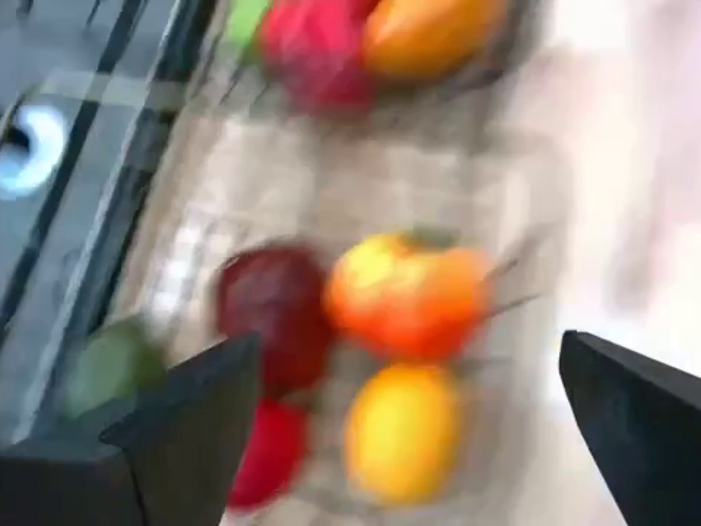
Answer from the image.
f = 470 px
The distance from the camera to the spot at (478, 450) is 10 inches.
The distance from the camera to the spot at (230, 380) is 3 inches.
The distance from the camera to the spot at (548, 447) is 10 inches.
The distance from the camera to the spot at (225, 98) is 14 inches.
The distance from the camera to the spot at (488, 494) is 10 inches.
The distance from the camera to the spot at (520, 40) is 12 inches.
